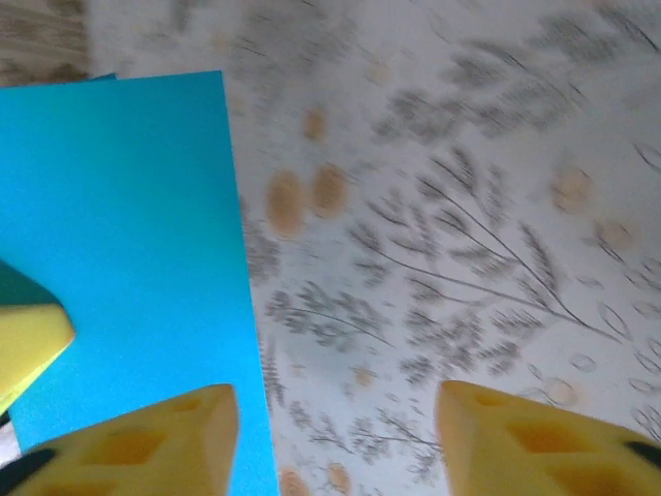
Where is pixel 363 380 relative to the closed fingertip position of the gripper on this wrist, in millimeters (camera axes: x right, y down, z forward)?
(14, 33, 114)

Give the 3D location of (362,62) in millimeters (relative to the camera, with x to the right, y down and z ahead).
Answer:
(13, -87, 190)

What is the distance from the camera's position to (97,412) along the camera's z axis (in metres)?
0.15

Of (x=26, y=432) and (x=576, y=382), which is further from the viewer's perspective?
(x=26, y=432)

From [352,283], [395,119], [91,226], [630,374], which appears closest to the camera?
[630,374]

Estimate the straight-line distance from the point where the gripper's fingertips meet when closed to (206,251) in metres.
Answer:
0.08

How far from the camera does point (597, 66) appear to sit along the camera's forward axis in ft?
0.39

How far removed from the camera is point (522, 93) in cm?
13.6

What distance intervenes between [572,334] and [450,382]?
6.8 cm

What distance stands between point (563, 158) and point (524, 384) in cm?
7.9

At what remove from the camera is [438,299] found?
168 millimetres

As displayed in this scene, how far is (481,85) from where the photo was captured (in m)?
0.15

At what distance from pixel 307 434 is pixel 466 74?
21.6 cm

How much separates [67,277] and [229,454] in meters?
0.10

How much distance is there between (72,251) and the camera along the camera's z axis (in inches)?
5.71

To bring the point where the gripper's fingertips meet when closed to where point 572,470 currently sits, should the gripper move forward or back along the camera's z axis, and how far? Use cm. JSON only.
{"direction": "back", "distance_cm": 3.5}

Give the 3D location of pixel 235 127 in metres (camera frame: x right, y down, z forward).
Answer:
(-0.069, -0.085, 0.286)

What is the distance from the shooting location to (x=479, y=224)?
0.497ft

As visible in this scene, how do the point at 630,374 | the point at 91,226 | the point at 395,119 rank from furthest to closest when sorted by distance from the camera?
the point at 395,119, the point at 91,226, the point at 630,374

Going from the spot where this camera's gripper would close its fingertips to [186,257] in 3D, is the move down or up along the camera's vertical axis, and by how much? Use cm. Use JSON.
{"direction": "up", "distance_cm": 3.2}

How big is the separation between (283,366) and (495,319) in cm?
15.5

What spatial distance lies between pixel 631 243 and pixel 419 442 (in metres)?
0.12

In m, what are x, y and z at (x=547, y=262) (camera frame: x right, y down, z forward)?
(0.072, 0.005, 0.134)

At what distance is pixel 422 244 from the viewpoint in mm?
172

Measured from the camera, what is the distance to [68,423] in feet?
0.50

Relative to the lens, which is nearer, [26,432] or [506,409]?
[506,409]

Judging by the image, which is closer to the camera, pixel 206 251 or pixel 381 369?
pixel 206 251
